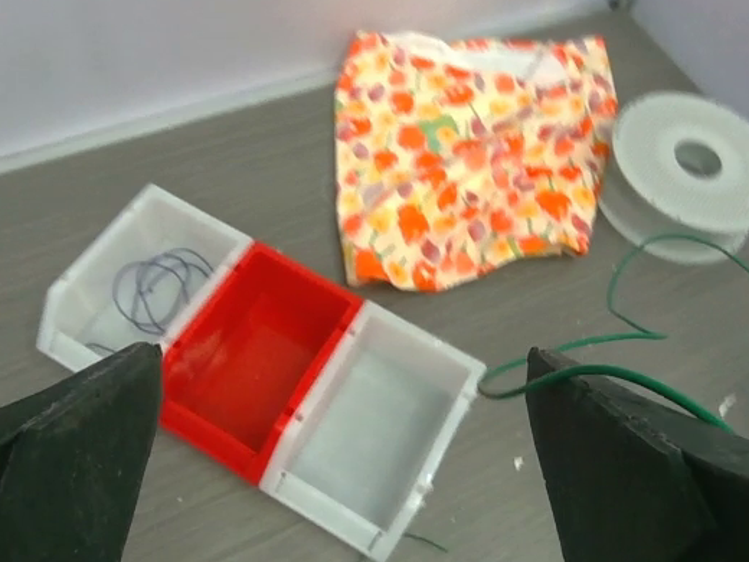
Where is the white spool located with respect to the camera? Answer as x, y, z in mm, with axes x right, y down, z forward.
(378, -108, 682)

